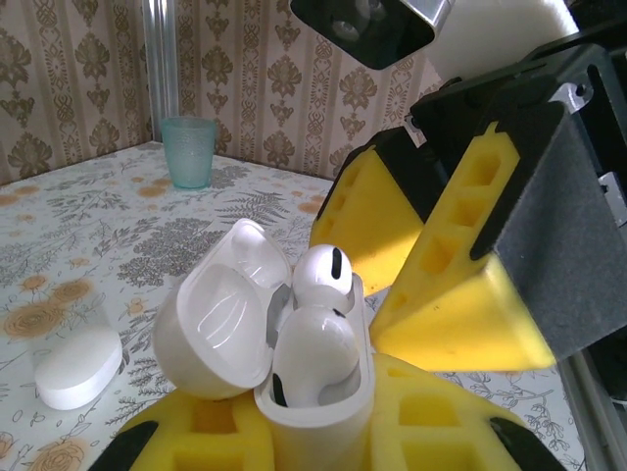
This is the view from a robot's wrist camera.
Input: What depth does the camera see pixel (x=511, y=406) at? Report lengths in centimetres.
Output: 29.4 centimetres
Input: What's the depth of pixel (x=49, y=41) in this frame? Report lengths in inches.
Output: 21.9 inches
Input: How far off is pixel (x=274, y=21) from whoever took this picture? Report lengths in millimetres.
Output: 667 millimetres
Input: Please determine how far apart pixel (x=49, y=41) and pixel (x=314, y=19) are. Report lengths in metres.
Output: 0.632 metres
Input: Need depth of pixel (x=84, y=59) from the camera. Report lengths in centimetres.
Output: 61.5 centimetres
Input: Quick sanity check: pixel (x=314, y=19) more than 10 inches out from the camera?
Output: No
